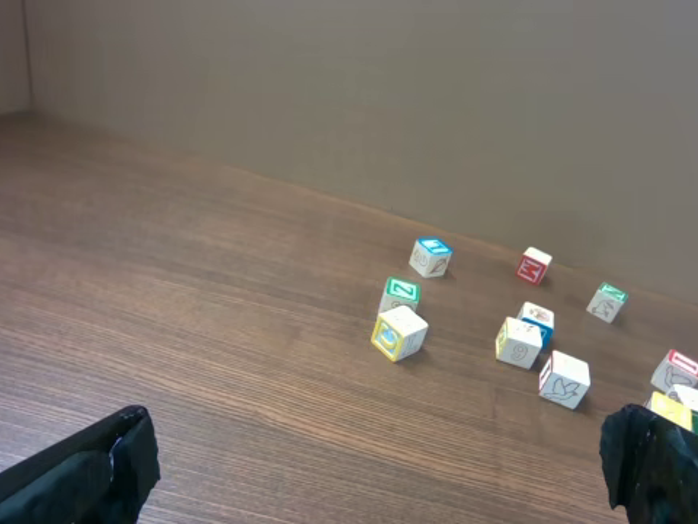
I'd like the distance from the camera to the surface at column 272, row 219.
545 mm from the camera.

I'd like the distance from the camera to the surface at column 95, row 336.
337 mm from the camera.

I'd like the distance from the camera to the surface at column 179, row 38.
586 mm from the camera.

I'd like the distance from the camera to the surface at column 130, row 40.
600 mm from the camera.

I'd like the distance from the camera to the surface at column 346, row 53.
551 mm from the camera.

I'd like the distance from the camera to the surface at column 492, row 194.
591 mm from the camera.

